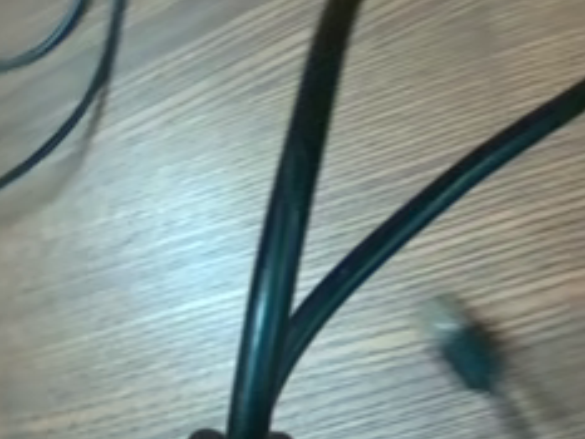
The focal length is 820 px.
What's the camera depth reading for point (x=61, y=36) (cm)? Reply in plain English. Depth: 29.8 centimetres.
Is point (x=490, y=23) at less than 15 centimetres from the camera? No
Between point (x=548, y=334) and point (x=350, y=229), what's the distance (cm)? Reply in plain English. Around 6.9 centimetres.
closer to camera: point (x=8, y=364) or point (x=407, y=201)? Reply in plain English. The nearer one is point (x=407, y=201).
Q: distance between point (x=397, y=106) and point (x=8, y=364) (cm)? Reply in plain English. 17.3 centimetres
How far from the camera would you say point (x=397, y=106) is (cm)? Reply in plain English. Looks like 26.6 centimetres.
